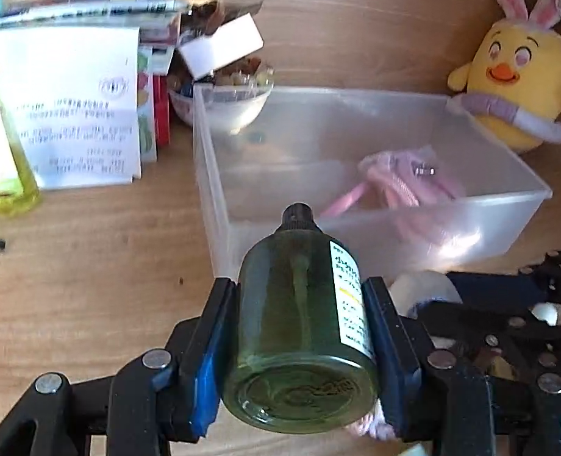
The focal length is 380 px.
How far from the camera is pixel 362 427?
0.172 meters

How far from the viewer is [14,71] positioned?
19.3 centimetres

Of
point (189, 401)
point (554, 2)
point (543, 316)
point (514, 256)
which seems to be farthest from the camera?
point (554, 2)

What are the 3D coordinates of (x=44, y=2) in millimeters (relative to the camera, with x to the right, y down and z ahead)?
(-243, -217, 269)

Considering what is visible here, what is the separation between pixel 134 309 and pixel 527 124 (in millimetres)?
431

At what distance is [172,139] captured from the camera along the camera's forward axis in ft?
1.171

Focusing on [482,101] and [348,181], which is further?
[482,101]

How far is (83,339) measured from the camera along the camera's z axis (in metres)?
0.197

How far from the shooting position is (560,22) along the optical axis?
35.9cm

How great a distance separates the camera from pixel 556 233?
323 mm

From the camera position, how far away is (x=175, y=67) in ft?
1.042

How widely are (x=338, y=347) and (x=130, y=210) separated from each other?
0.242m

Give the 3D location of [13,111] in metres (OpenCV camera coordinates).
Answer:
(-0.202, -0.081, 0.218)

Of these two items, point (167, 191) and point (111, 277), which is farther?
point (167, 191)

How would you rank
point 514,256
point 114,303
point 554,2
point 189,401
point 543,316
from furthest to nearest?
1. point 554,2
2. point 514,256
3. point 114,303
4. point 543,316
5. point 189,401

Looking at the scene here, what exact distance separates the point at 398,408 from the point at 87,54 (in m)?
0.253

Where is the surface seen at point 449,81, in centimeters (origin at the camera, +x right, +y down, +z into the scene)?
(24.3, -20.9, 47.2)

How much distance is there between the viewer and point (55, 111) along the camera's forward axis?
23.4 centimetres

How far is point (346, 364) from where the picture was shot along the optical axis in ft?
0.260

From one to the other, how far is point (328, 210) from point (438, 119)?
17.2cm

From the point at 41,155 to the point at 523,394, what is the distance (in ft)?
1.094

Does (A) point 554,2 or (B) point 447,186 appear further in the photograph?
(A) point 554,2

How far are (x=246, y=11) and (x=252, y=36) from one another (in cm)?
3.1
